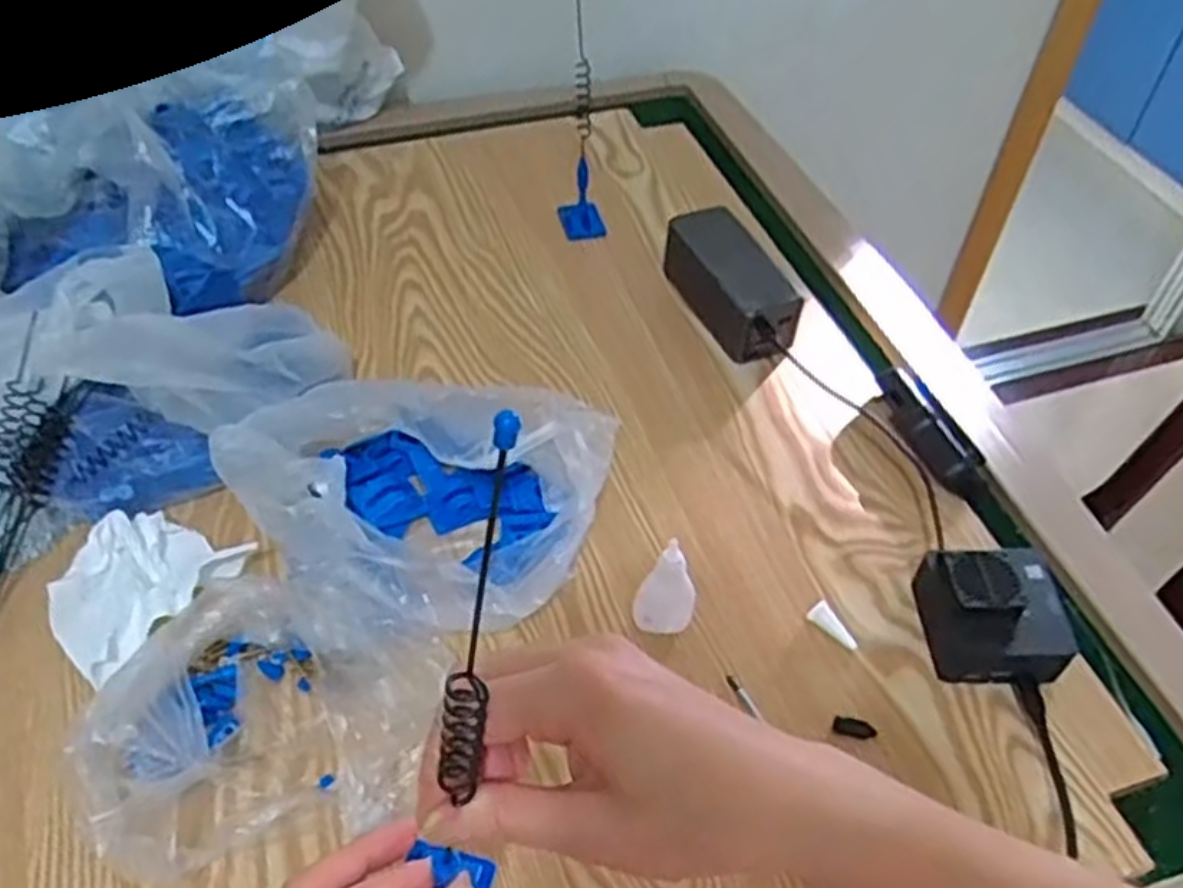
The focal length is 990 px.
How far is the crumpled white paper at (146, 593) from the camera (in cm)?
59.0
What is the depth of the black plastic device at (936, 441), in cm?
68.3
